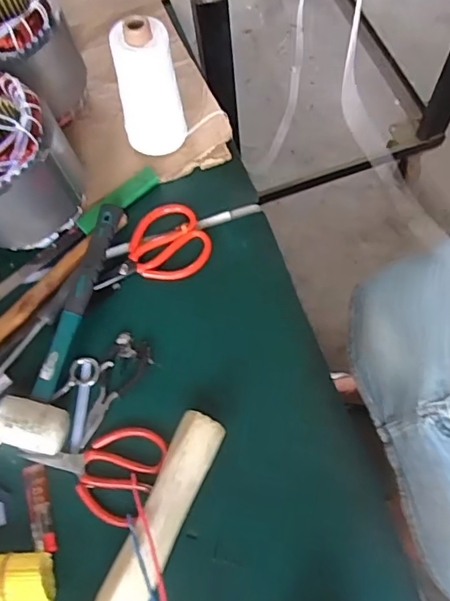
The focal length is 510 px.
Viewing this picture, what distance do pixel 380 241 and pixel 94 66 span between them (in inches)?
37.07

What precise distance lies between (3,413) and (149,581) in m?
0.216

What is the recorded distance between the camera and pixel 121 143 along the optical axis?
0.702 meters

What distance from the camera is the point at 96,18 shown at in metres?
0.760

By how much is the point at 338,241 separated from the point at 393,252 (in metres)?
0.162

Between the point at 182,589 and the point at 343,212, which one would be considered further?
the point at 343,212

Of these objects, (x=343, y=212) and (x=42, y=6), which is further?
(x=343, y=212)

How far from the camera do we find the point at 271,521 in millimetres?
518

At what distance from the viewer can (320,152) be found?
1.444 metres

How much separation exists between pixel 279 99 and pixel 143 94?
3.368ft

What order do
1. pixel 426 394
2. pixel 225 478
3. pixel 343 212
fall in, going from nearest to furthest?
pixel 426 394 → pixel 225 478 → pixel 343 212

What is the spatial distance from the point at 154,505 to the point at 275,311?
0.247 m

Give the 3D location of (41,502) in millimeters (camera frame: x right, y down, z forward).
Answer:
(-189, 207, 532)

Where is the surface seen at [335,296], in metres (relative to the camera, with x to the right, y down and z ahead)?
(0.295, -0.010, 1.369)

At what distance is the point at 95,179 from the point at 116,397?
29.6 cm

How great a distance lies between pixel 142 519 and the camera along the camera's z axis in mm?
489

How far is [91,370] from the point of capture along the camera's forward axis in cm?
58.1

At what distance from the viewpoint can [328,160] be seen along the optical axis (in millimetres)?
1447

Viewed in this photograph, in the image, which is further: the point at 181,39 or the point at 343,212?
the point at 343,212

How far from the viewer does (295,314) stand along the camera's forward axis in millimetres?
604

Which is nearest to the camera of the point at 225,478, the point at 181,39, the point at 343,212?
the point at 225,478

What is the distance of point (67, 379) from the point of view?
578 millimetres

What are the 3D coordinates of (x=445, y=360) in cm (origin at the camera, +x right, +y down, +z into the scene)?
(19.3, 5.2, 44.8)
